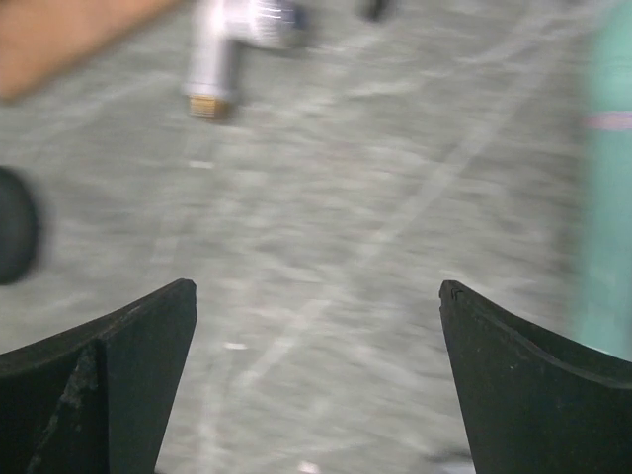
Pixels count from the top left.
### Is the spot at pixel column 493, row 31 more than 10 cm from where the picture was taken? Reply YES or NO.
YES

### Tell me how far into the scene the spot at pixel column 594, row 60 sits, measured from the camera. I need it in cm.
23 cm

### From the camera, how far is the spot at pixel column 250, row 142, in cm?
32 cm

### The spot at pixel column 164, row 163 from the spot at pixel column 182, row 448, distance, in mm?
234 mm

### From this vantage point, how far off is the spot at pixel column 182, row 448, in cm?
36 cm

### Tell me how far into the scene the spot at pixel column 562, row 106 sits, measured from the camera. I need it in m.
0.26 m

